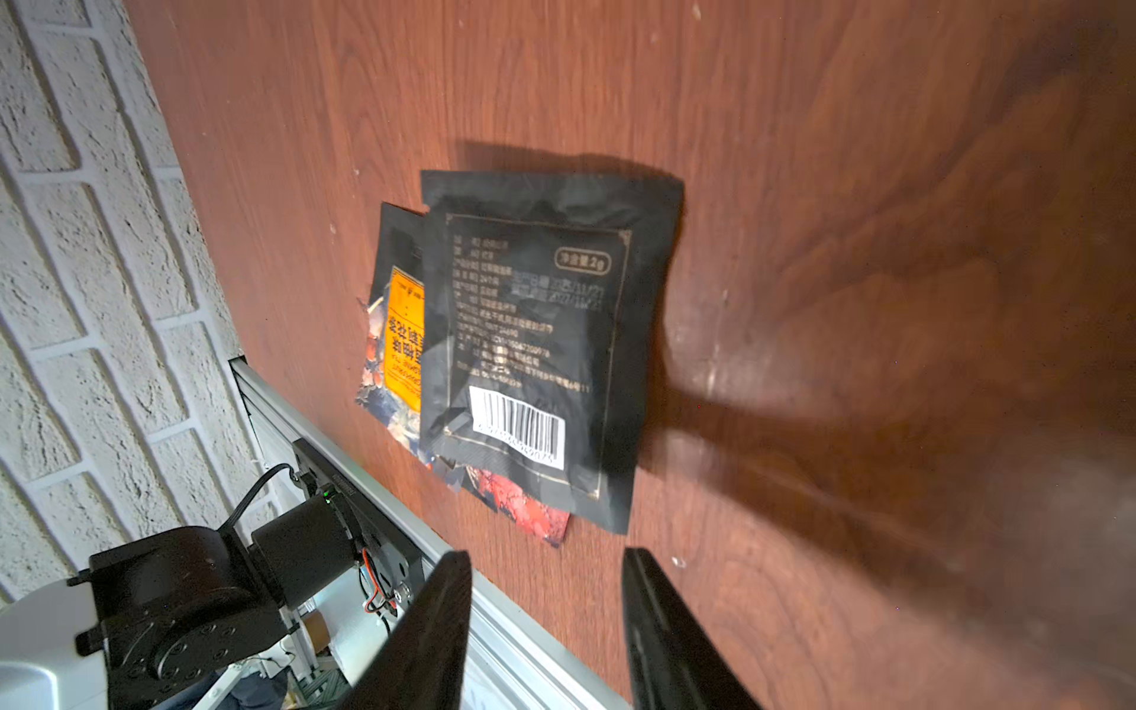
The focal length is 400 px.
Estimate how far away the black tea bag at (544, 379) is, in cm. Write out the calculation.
True size ≈ 8.8 cm
Edge pixels: (540, 501), (553, 174)
Apparent size = √((553 − 540)² + (501 − 174)²) = 327 px
Depth = focal length × true size / apparent size = 400 × 8.8 / 327 = 10.8 cm
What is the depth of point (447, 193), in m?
0.13
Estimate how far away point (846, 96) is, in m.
0.07
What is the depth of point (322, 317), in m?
0.25
